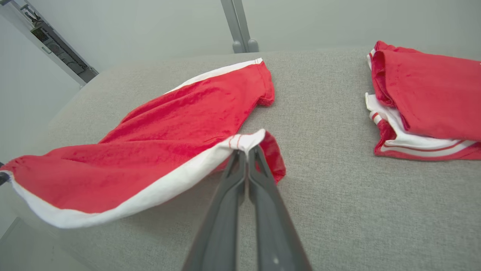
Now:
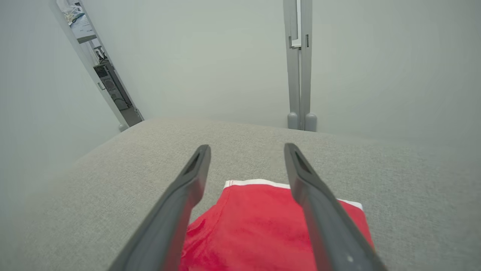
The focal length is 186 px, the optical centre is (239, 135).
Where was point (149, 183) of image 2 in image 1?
[113, 115]
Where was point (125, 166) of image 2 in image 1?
[92, 109]
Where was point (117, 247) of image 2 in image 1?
hidden
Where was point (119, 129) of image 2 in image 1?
[80, 88]
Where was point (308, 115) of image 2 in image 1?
[249, 41]
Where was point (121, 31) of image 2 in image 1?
out of view
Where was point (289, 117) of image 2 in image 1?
[234, 46]
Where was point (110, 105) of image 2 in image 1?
[63, 68]
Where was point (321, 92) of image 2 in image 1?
[253, 15]
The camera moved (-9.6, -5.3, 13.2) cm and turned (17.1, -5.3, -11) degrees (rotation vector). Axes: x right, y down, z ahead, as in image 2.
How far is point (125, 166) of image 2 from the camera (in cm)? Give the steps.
Same point in image 1: (92, 109)
Lens distortion: small
With the camera's turn undone = (92, 109) rotated by (-17.1, 5.3, 11) degrees = (122, 140)
Disparity in y = 140 - 166 = -26 px
Pixels from centre = 140 - 135 = 5 px
Depth = (focal length * move down - pixels from centre * move ahead) / disparity = (186 * (-5.3) - 5 * 13.2) / (-26) = (-985.8 - 66) / (-26) = -1051.8 / (-26) = 40.5 cm
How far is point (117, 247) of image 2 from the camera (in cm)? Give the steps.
Same point in image 1: hidden, so can't triangulate
Depth ~ 24.3 cm
